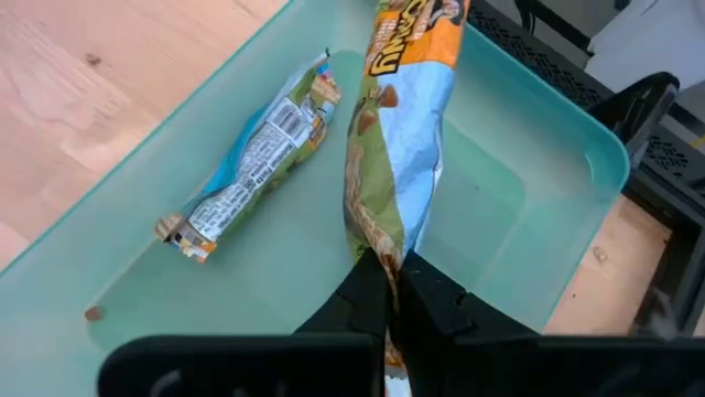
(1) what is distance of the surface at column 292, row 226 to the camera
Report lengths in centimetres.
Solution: Maybe 21 cm.
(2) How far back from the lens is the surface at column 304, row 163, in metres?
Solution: Its depth is about 0.22 m.
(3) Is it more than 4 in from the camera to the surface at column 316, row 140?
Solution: Yes
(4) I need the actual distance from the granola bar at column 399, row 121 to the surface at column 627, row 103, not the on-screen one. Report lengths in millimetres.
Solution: It comes to 233 mm.
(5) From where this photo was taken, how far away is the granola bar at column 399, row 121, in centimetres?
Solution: Approximately 10 cm.
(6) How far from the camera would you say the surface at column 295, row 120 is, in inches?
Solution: About 8 in from the camera.
